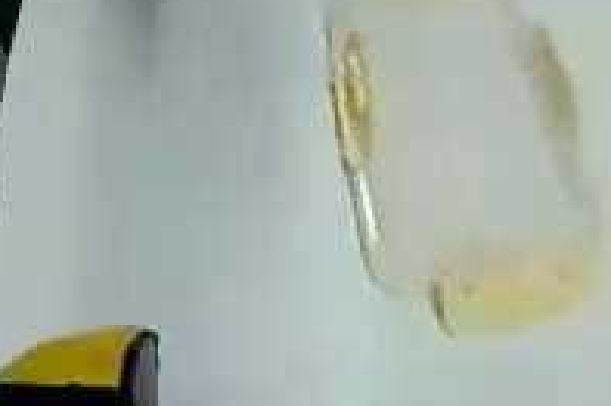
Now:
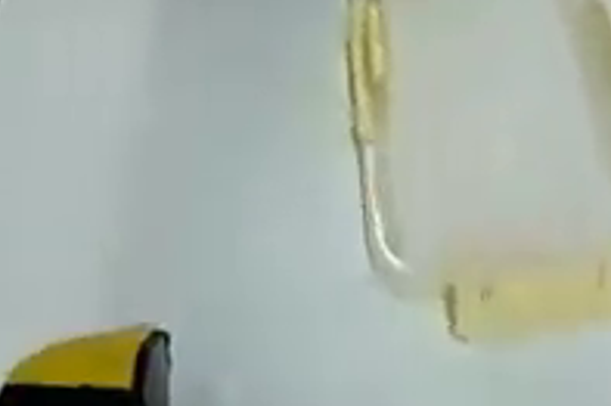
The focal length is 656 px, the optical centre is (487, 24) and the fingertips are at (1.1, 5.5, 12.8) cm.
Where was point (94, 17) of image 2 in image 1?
[97, 65]
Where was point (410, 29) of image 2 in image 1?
[386, 68]
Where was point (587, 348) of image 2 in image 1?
[559, 338]
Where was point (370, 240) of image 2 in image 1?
[365, 249]
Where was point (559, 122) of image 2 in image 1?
[520, 145]
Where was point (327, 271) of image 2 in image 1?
[326, 278]
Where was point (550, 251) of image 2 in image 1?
[520, 256]
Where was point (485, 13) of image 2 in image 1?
[448, 54]
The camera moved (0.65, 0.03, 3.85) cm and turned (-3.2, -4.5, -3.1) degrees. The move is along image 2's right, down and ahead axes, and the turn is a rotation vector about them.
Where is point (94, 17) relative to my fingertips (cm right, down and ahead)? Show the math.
In image 1: (97, 65)
Lens distortion: significant, but it mostly cancels in the depth
Without the rotation = (97, 65) rotated by (3.2, 4.5, 3.1) degrees = (164, 8)
Parallax in x = 164 - 94 = 70 px
Pixels from centre = 164 - 487 = -323 px
Depth = (focal length * move right - pixels from centre * move ahead) / parallax = (656 * 0.65 - (-323) * 3.85) / 70 = (426.4 - (-1243.55)) / 70 = 1669.95 / 70 = 23.9 cm
Right of the camera: about -16.4 cm
Down from the camera: about -0.3 cm
Offset = (right, down, depth) - fingertips = (-16.4, -0.3, 23.9) - (1.1, 5.5, 12.8) = (-17.5, -5.8, 11.1) cm
Would the fingertips close on that exact spot? no
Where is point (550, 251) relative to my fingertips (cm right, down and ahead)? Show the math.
In image 1: (520, 256)
Lens distortion: small
Without the rotation = (520, 256) rotated by (3.2, 4.5, 3.1) degrees = (559, 220)
Parallax in y = 220 - 251 = -31 px
Pixels from centre = 220 - 24 = 196 px
Depth = (focal length * move down - pixels from centre * move ahead) / parallax = (656 * 0.03 - 196 * 3.85) / (-31) = (19.68 - 754.6) / (-31) = -734.92 / (-31) = 23.7 cm
Right of the camera: about 2.4 cm
Down from the camera: about 8.6 cm
Offset = (right, down, depth) - fingertips = (2.4, 8.6, 23.7) - (1.1, 5.5, 12.8) = (1.3, 3.1, 10.9) cm
Would the fingertips close on that exact spot? no
